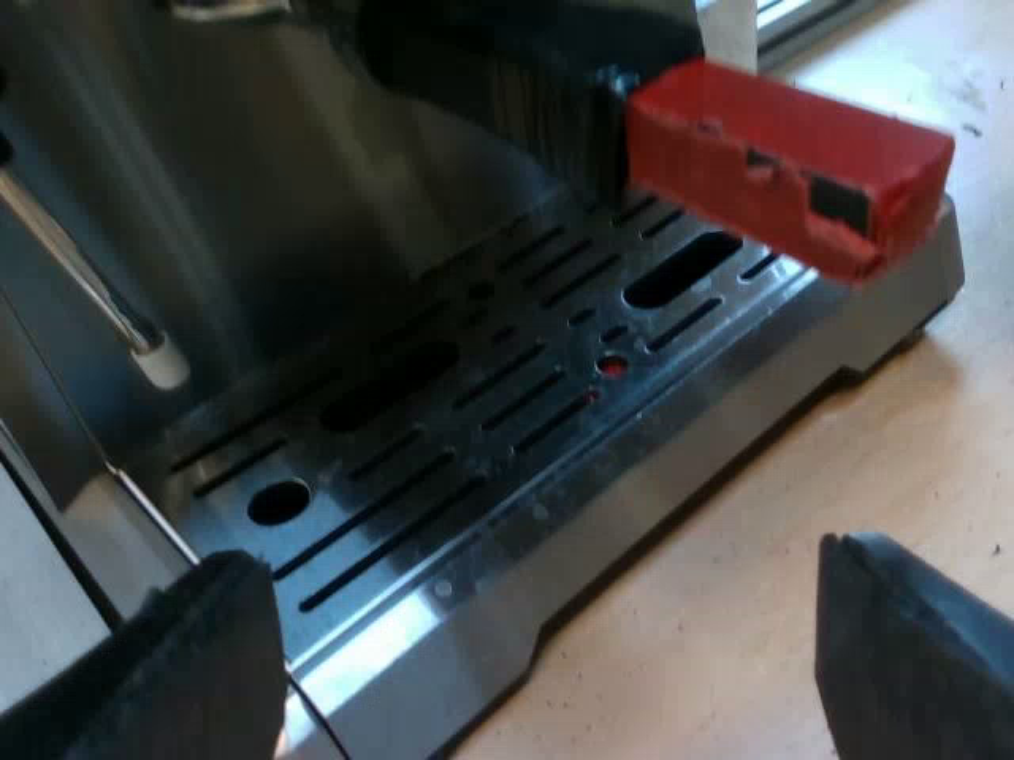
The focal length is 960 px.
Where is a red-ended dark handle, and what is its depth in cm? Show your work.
Location: (785, 151)
Endpoints: (625, 124), (935, 220)
Size in pixels = √((935 − 625)² + (220 − 124)²) = 325 px
True size ≈ 4.9 cm
Depth = focal length × true size / size in pixels = 960 × 4.9 / 325 = 14.5 cm
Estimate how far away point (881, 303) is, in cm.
35.3
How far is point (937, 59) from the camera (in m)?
0.565
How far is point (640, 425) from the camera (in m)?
0.302
